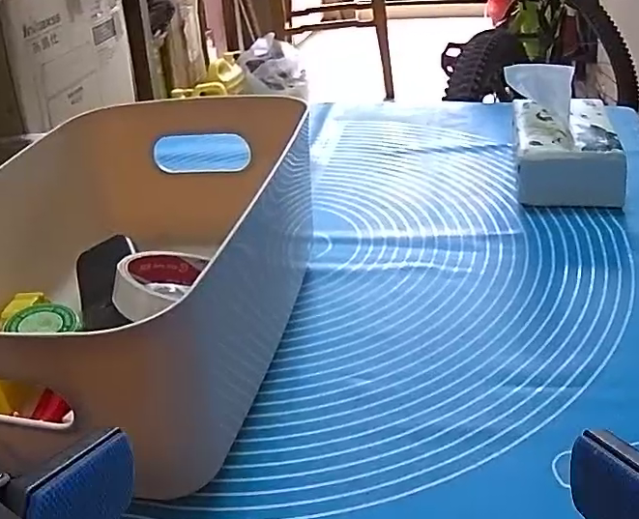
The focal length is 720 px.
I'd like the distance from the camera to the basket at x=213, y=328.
around 33.2 centimetres
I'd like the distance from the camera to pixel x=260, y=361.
around 40.5 centimetres
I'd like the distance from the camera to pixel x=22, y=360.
around 29.5 centimetres
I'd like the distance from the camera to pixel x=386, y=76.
around 227.4 centimetres
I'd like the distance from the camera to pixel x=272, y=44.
around 215.8 centimetres
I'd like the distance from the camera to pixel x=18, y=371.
around 30.0 centimetres
